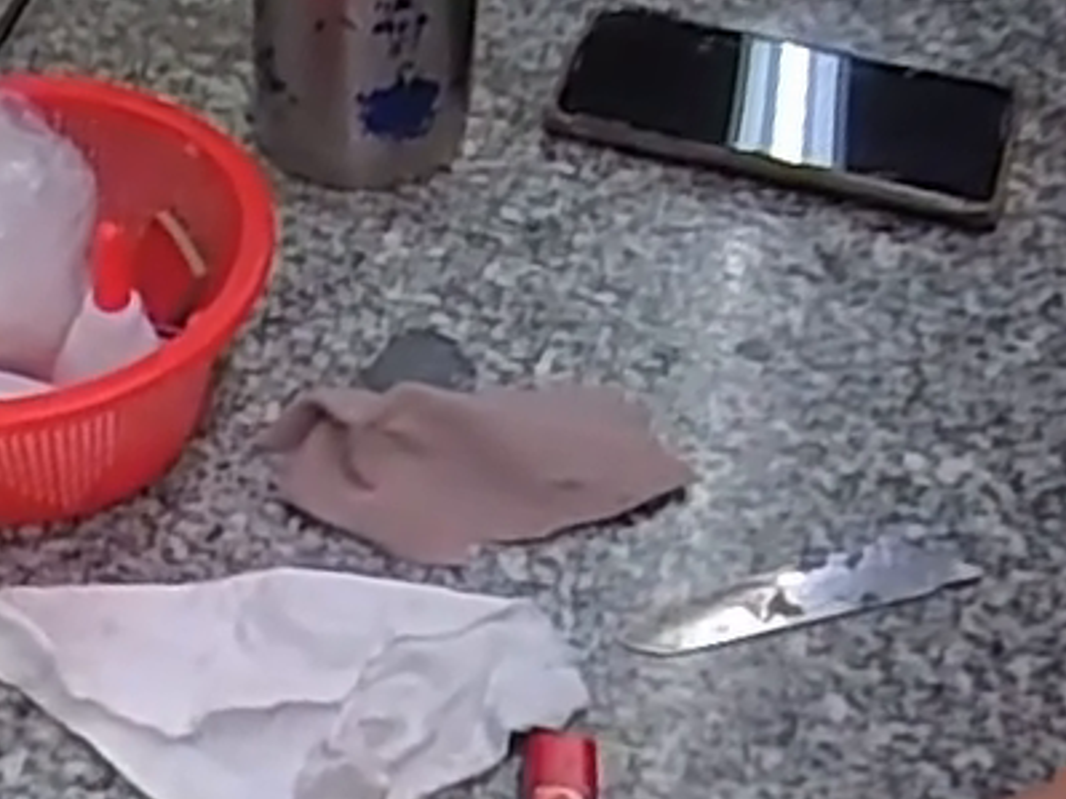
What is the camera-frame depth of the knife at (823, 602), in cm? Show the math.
Edges: (631, 646), (971, 562)
True span across the line of sight ≈ 10.0 cm
Span in the image = √((971 − 631)² + (646 − 562)²) = 350 px
Focal length ≈ 1690 px
Distance from the camera = focal length × true span / span in the image = 1690 × 10.0 / 350 = 48.3 cm
